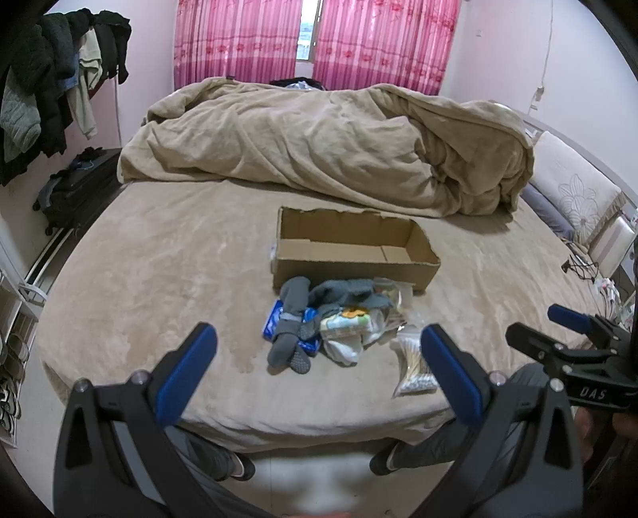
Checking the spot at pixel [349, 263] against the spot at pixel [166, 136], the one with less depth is the spot at pixel [349, 263].
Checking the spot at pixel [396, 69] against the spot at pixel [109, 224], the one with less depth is the spot at pixel [109, 224].
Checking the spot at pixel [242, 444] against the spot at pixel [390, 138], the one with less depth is the spot at pixel [242, 444].
